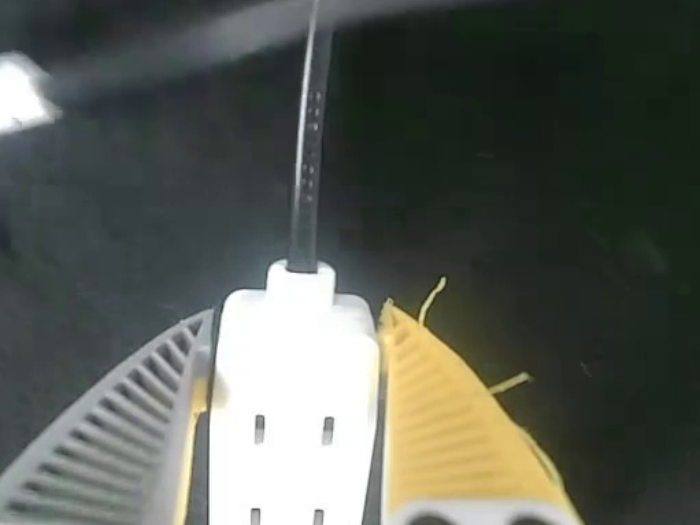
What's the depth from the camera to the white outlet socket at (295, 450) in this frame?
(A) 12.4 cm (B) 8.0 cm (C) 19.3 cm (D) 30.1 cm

(A)

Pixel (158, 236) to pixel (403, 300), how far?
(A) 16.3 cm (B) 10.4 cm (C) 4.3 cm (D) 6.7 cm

(D)

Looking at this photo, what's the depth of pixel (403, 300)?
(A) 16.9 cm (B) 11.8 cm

(A)

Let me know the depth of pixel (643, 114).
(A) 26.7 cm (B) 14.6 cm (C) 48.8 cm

(B)

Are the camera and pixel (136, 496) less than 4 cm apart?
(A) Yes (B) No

(B)

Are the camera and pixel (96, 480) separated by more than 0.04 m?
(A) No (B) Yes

(B)

